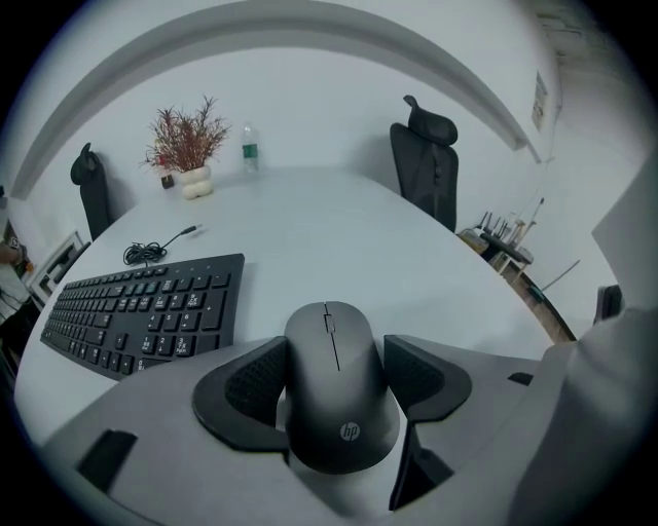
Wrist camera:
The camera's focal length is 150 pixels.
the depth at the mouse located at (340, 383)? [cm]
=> 6.9 cm.
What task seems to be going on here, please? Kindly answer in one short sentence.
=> The gripper seems to be picking up or placing a computer mouse at a white table.
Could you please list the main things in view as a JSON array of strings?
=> ["computer mouse", "keyboard", "coiled black cable", "white vase with reddish dried plant", "clear plastic bottle", "small dark red item beside the vase", "office chairs", "white table", "gripper"]
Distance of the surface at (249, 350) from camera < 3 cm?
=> No
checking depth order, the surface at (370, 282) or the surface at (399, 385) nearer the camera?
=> The surface at (399, 385), I think.
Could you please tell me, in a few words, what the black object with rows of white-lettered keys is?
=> A computer keyboard
